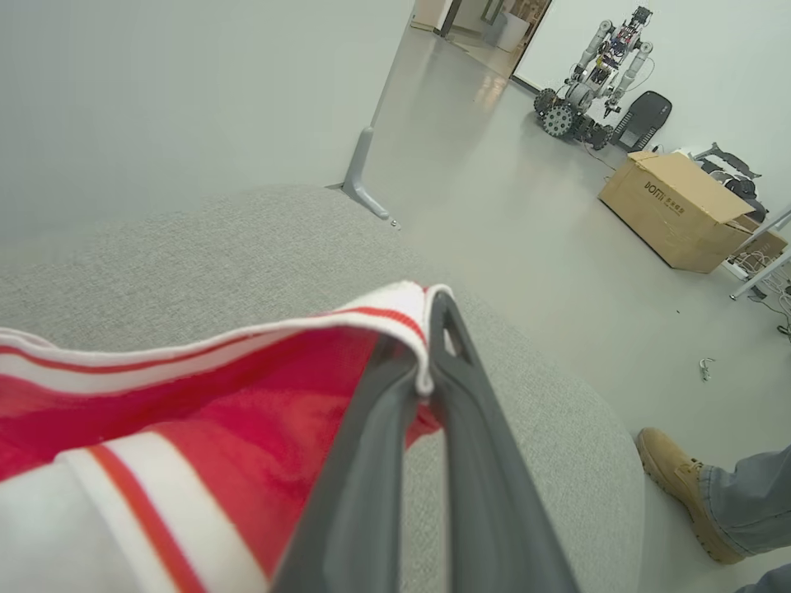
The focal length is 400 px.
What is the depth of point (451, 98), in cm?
240.2
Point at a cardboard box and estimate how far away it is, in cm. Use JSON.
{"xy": [684, 212], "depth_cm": 171.1}
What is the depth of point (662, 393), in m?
1.10
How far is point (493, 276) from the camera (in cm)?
122.3
